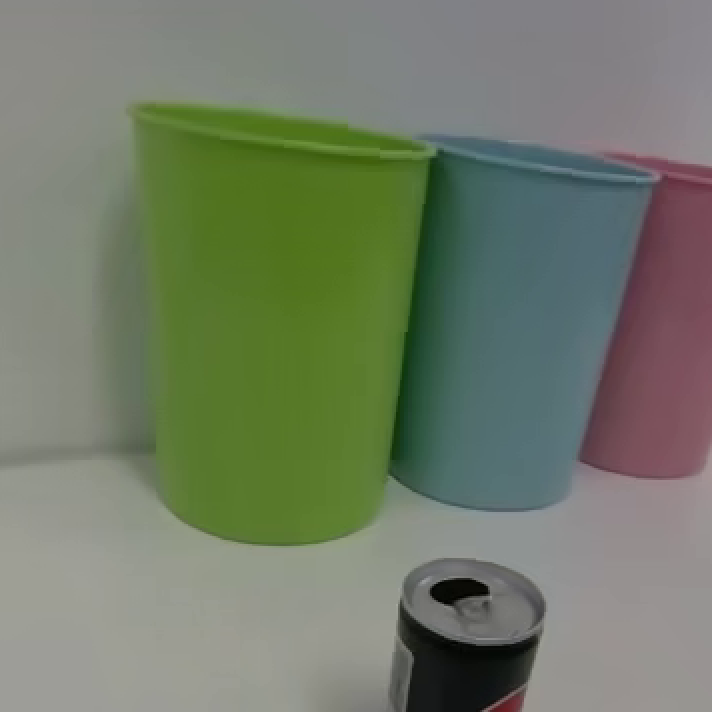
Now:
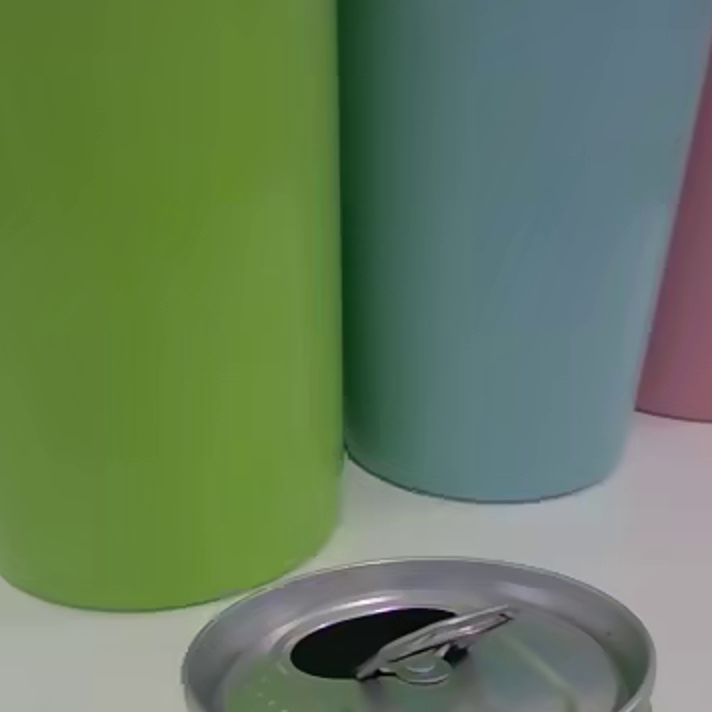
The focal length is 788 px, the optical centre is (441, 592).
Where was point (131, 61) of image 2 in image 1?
[324, 262]
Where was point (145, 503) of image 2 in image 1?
[282, 482]
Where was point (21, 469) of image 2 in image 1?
[216, 456]
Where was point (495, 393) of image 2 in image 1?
[488, 441]
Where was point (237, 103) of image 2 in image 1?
[369, 281]
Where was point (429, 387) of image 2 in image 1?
[448, 433]
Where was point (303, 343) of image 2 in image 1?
[381, 401]
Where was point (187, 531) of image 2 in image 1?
[301, 502]
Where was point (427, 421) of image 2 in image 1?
[444, 454]
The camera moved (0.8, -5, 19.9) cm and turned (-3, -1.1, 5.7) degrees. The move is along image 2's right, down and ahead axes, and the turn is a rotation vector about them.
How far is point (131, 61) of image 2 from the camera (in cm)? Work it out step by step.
In image 1: (324, 262)
Lens distortion: too large to triangulate
Estimated depth ≈ 19.6 cm
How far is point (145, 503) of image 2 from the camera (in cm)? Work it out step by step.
In image 1: (282, 482)
Lens distortion: small
With the camera's turn undone = (282, 482) rotated by (3, 1.1, -5.7) degrees = (284, 456)
Parallax in x = 284 - 145 = 139 px
Pixels from centre = 284 - 441 = -157 px
Depth = (focal length * move right - pixels from centre * move ahead) / parallax = (788 * 0.8 - (-157) * 19.9) / 139 = (630.4 - (-3124.3)) / 139 = 3754.7 / 139 = 27.0 cm
